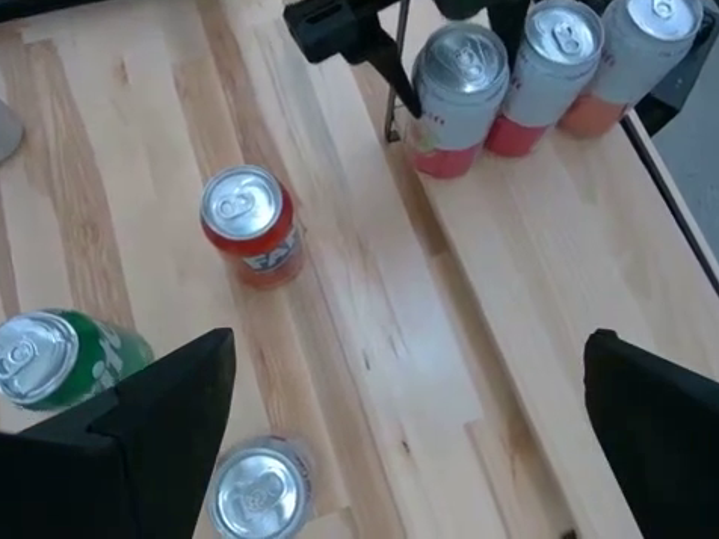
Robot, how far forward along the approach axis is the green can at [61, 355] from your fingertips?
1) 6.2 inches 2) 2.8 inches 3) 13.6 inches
1

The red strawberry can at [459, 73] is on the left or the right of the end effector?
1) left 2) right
2

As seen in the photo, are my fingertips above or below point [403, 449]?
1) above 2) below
1

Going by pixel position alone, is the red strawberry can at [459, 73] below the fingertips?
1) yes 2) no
2

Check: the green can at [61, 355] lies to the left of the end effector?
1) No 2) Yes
2

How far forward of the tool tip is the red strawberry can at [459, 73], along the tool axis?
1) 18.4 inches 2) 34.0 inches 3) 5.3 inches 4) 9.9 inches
4

